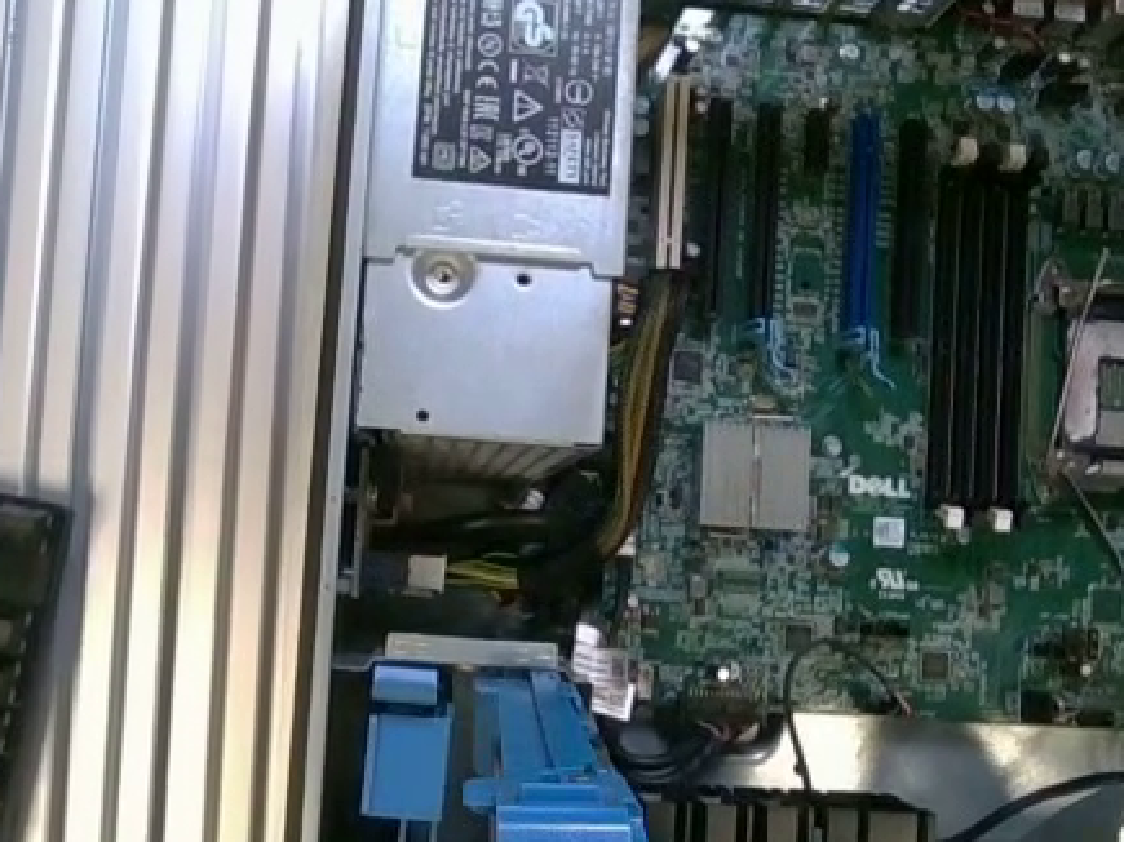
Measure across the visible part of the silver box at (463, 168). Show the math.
Physical size ≈ 6.4 cm
Endpoints: (370, 163), (626, 177)
Size in pixels = √((626 - 370)² + (177 - 163)²) = 256 px
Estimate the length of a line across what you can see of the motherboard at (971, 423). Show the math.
Physical size ≈ 28.8 cm
Endpoints: (957, 718), (992, 19)
Size in pixels = √((992 - 957)² + (718 - 19)²) = 700 px
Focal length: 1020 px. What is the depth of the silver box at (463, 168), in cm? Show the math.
Depth = focal length × physical size / size in pixels = 1020 × 6.4 / 256 = 25.5 cm
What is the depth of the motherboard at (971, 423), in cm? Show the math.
Depth = focal length × physical size / size in pixels = 1020 × 28.8 / 700 = 42.0 cm
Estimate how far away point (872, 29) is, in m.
0.42
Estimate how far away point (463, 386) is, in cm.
25.2
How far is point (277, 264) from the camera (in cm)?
41.7
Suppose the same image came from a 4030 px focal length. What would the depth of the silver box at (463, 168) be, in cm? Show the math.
Depth = focal length × physical size / size in pixels = 4030 × 6.4 / 256 = 100.8 cm
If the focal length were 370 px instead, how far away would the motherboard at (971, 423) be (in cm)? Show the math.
Depth = focal length × physical size / size in pixels = 370 × 28.8 / 700 = 15.2 cm
